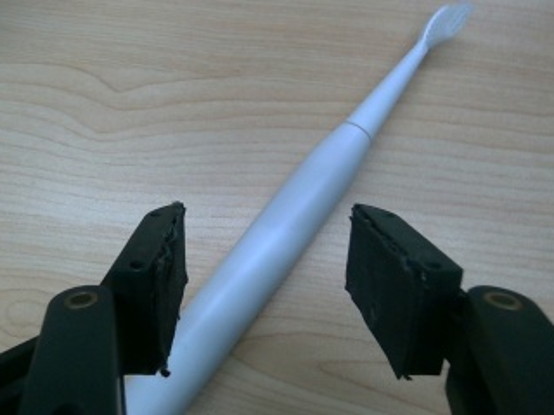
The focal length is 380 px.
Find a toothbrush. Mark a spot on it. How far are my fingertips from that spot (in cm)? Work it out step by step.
Where the fingertips would meet: at (266, 229), depth: about 11.2 cm
Toothbrush: at (220, 313), depth: about 14.6 cm
Forward = object depth - fingertip depth = 14.6 - 11.2 = 3.4 cm
Right of the fingertips: about -1.5 cm
Down from the fingertips: about 3.5 cm
Total distance = sqrt(forward^2 + right^2 + down^2) = sqrt(3.4^2 + (-1.5)^2 + 3.5^2) = 5.1 cm
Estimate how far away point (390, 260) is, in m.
0.080
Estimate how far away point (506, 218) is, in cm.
16.3
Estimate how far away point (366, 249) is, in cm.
9.2
